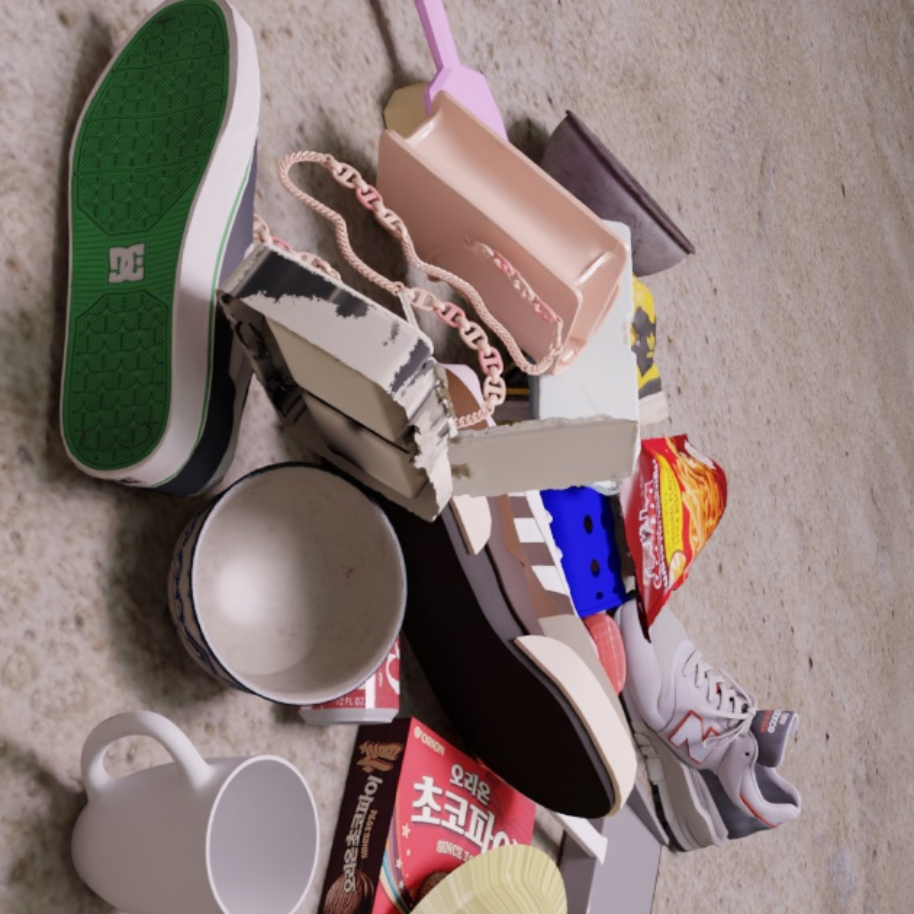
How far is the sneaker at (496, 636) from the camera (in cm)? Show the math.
Edges: (459, 498), (588, 820)
Physical size across the line of sight: about 20.7 cm
Apparent size = sqrt((588 - 459)^2 + (820 - 498)^2) = 347 px
Focal length: about 1330 px
Distance = focal length * physical size / apparent size = 1330 * 20.7 / 347 = 79.3 cm
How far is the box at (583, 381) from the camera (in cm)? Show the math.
Edges: (606, 220), (604, 492)
Physical size across the line of sight: about 17.8 cm
Apparent size = sqrt((606 - 604)^2 + (492 - 220)^2) = 272 px
Distance = focal length * physical size / apparent size = 1330 * 17.8 / 272 = 87.0 cm
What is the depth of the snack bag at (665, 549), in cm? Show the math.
Edges: (711, 459), (643, 634)
Physical size across the line of sight: about 13.8 cm
Apparent size = sqrt((711 - 643)^2 + (634 - 459)^2) = 188 px
Distance = focal length * physical size / apparent size = 1330 * 13.8 / 188 = 97.6 cm
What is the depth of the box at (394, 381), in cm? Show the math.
Edges: (220, 287), (619, 480)
Physical size across the line of sight: about 19.6 cm
Apparent size = sqrt((619 - 220)^2 + (480 - 287)^2) = 443 px
Distance = focal length * physical size / apparent size = 1330 * 19.6 / 443 = 58.8 cm
